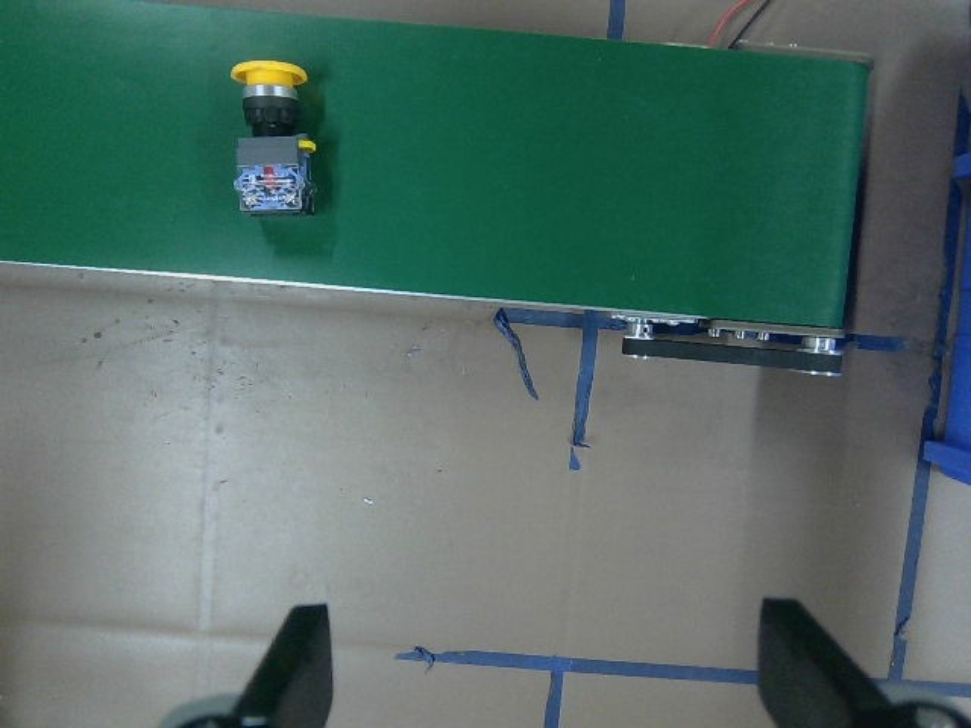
the yellow cap at pixel (251, 72) in-plane TCP correction: Left: 140 millimetres, up: 189 millimetres
the yellow cap at pixel (251, 72) forward distance from tips along the gripper's axis: 240 millimetres
